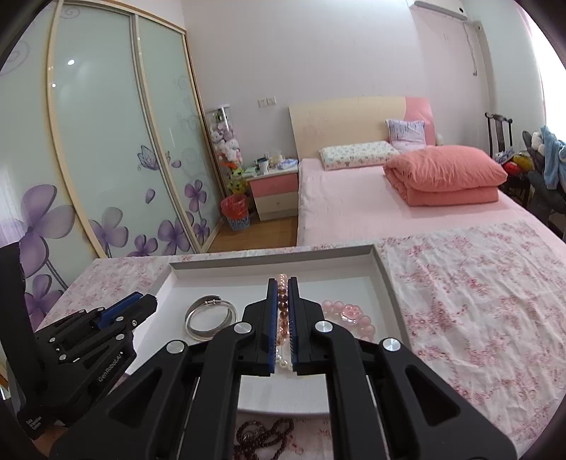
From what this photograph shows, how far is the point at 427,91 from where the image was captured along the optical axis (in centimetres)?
156.5

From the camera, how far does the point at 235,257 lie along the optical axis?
1.036 ft

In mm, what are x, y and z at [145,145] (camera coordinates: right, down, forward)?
(-933, -574, 1196)

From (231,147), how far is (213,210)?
2.111 ft

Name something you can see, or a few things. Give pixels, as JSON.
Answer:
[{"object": "pink bead bracelet", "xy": [348, 315]}, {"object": "pink pearl bracelet", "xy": [282, 308]}, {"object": "dark red bead necklace", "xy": [263, 432]}]

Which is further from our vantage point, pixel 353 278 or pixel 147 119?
pixel 147 119

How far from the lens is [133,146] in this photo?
3.559 ft

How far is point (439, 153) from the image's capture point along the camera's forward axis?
919mm

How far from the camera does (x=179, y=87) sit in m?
1.526

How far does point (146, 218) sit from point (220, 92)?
1.488m

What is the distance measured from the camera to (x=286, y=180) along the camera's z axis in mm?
1889

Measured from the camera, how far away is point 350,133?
1.870 m

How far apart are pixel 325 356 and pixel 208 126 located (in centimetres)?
228.1

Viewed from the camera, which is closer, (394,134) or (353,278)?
(353,278)

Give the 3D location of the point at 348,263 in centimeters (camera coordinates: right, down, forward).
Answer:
(9.0, 4.6, 28.7)

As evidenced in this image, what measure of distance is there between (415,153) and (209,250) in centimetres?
174.7

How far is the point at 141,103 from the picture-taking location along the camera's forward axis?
3.598 ft

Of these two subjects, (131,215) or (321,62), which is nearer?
(131,215)
